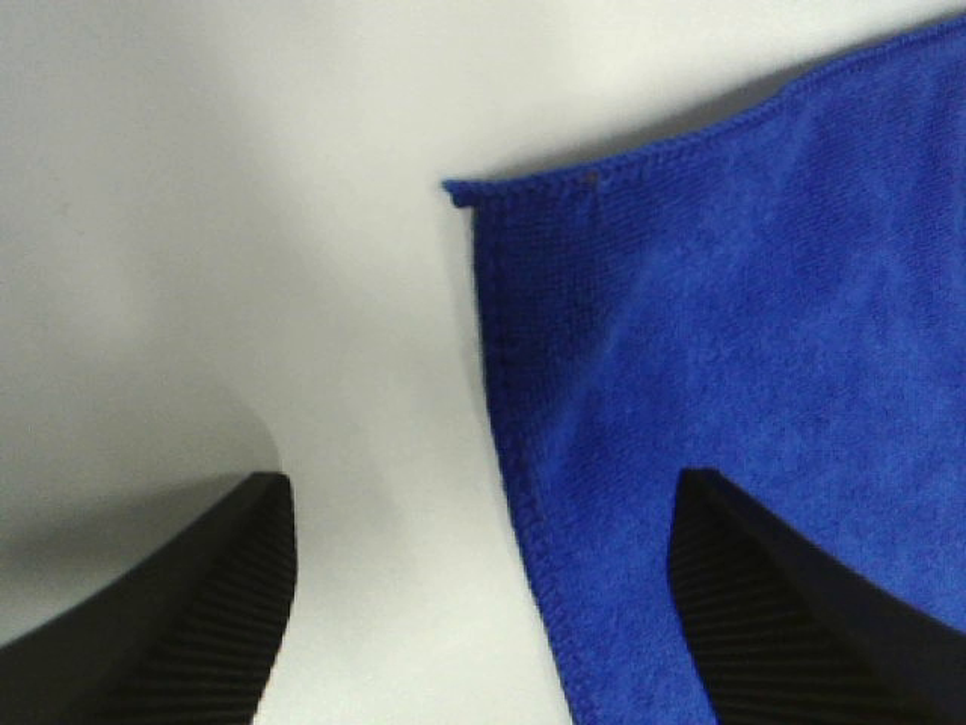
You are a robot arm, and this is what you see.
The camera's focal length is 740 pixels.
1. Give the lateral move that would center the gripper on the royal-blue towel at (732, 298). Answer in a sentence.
The side offset from the fingertips to the royal-blue towel at (732, 298) works out to 5.5 cm right.
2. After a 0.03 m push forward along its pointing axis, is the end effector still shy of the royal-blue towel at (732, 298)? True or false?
true
